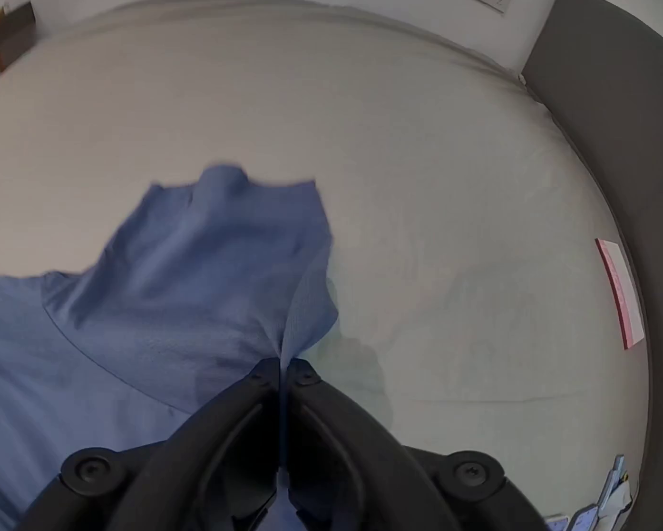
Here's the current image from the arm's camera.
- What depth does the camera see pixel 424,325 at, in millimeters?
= 206
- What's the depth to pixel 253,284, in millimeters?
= 174
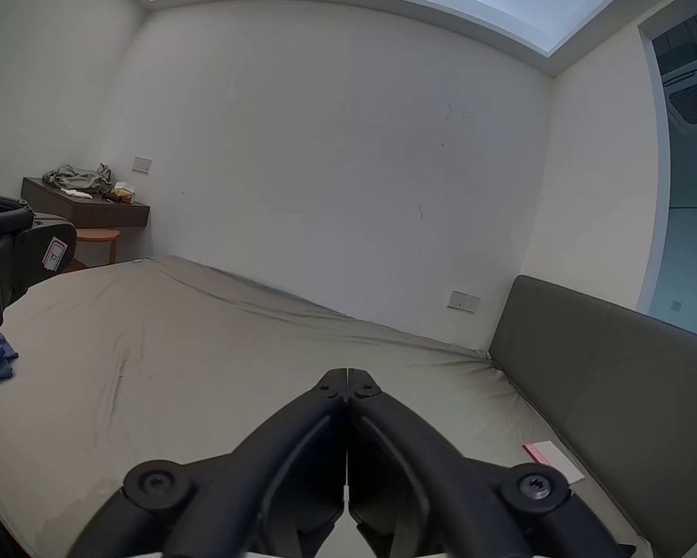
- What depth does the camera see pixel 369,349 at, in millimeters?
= 1157
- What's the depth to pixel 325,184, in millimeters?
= 1386
